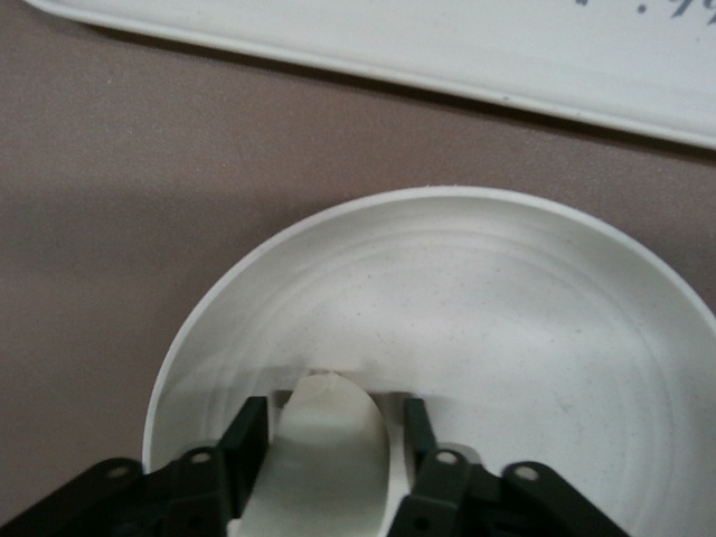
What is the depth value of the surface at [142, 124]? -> 149 millimeters
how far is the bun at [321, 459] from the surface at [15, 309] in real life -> 131 millimeters
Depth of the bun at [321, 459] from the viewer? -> 129 millimeters
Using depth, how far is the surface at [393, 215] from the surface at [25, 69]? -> 135 millimeters
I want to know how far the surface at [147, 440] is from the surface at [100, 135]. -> 105 millimeters
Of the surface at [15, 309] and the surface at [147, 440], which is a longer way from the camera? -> the surface at [15, 309]
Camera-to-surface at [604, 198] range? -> 146 millimeters
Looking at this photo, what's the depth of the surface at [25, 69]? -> 147 millimeters
